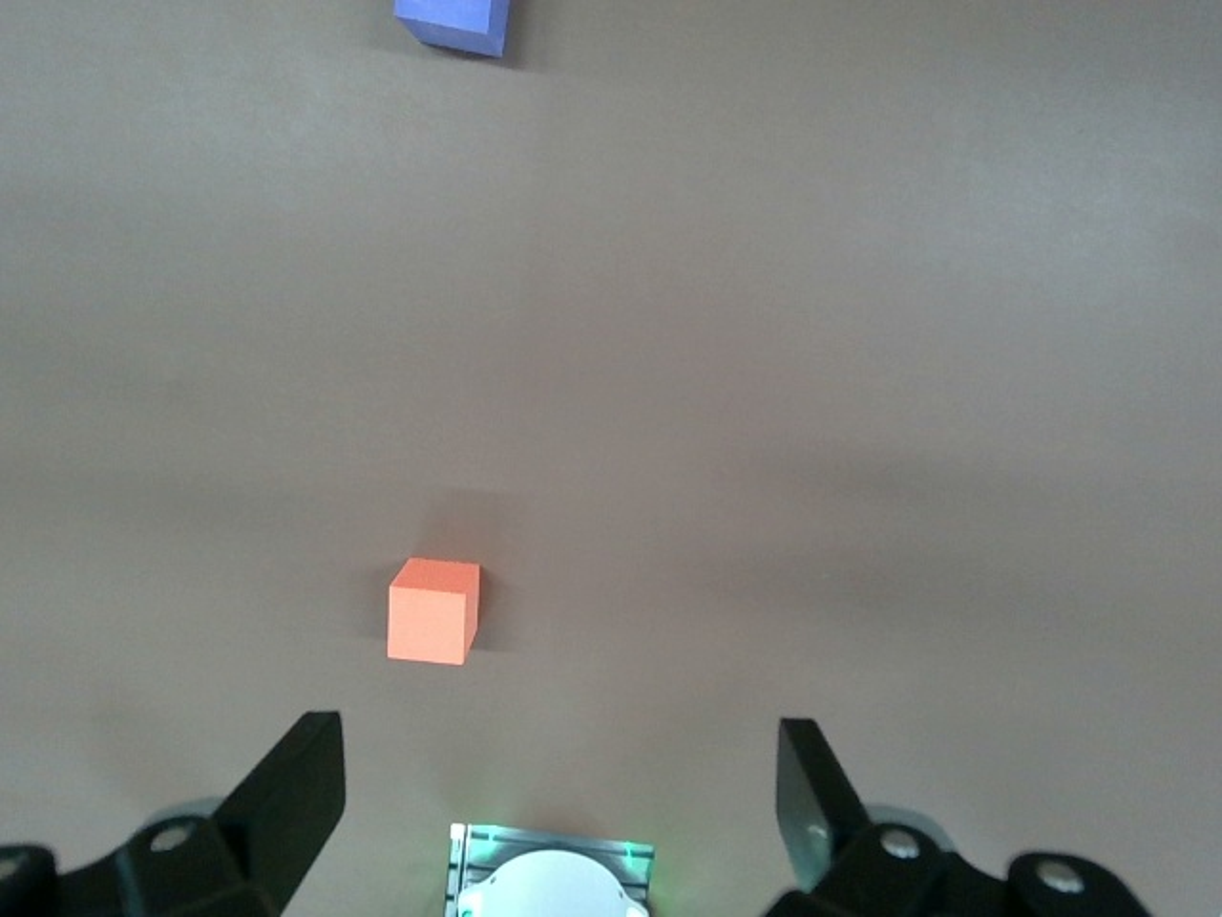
Edge to edge, how wide is the block at (434, 593)?
1. 0.066 m
2. 0.032 m
-> 1
